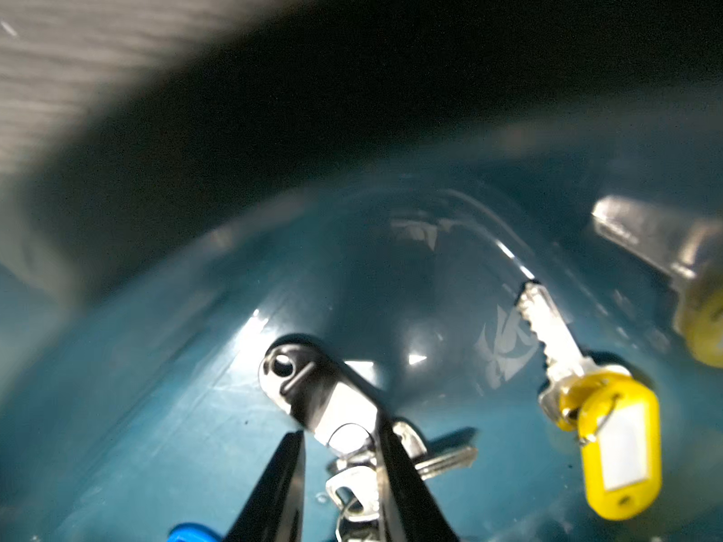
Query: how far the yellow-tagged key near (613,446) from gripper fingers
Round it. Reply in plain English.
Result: About 8 centimetres from the yellow-tagged key near (613,446).
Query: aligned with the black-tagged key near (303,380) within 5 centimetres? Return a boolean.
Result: True
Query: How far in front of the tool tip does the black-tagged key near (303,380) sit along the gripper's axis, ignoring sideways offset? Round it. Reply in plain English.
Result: I'd say 1 centimetre.
